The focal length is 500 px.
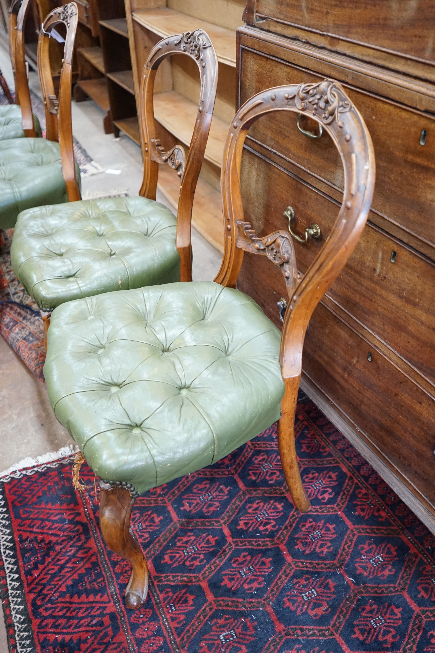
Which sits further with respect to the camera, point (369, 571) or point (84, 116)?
point (84, 116)

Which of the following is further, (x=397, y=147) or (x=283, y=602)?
(x=283, y=602)

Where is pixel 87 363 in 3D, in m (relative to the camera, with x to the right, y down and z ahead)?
(-0.27, 0.08, 1.03)

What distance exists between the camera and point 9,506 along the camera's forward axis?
134cm

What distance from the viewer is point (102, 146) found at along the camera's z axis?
10.5ft

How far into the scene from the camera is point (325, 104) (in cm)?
87

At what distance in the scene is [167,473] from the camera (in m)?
0.91

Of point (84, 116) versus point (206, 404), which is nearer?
point (206, 404)

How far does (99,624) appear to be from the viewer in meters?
1.11

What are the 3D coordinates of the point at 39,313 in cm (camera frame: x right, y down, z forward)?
(-70, -5, 194)

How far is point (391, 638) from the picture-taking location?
3.53 feet

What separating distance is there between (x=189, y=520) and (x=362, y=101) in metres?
1.06

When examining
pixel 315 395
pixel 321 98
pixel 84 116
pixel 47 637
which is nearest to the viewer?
pixel 321 98

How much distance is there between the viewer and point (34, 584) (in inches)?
46.2

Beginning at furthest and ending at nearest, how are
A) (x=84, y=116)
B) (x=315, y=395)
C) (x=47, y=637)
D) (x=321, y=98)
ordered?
(x=84, y=116) > (x=315, y=395) > (x=47, y=637) > (x=321, y=98)

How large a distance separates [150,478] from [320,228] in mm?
668

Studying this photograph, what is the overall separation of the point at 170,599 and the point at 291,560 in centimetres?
30

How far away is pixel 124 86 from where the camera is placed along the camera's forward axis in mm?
2820

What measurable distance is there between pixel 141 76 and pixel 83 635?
2449mm

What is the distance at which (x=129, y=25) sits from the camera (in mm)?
2367

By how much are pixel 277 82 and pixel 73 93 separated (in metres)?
3.35

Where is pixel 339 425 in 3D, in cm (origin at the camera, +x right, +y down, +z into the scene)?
(33, 27, 134)

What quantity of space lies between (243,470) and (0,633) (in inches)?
27.3
